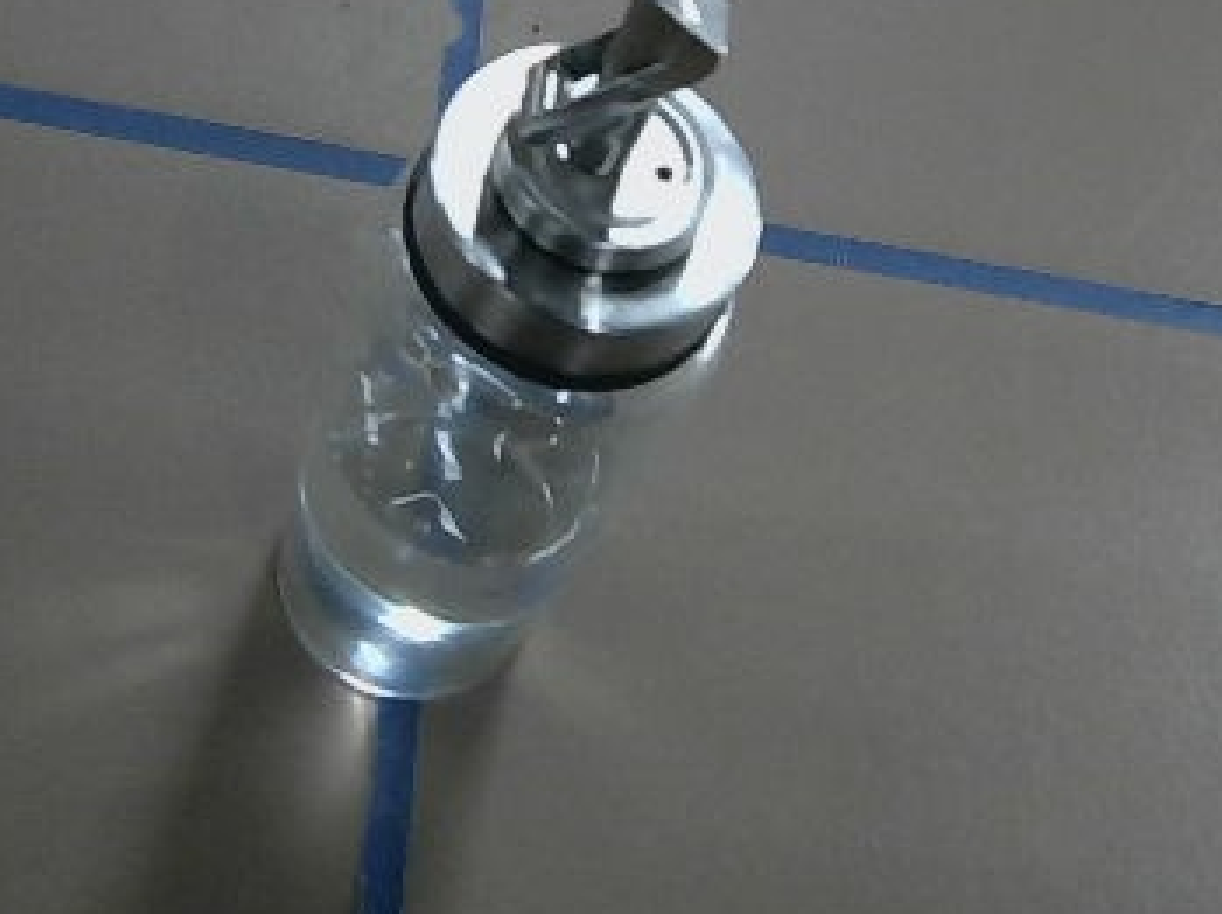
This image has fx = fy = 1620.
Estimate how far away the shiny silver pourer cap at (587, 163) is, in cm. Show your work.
Real span ≈ 5.2 cm
Edges: (507, 57), (712, 328)
Span in pixels = √((712 - 507)² + (328 - 57)²) = 340 px
Depth = focal length × real span / span in pixels = 1620 × 5.2 / 340 = 24.8 cm
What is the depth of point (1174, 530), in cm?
44.1
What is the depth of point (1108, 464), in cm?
44.6
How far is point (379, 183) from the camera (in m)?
0.43
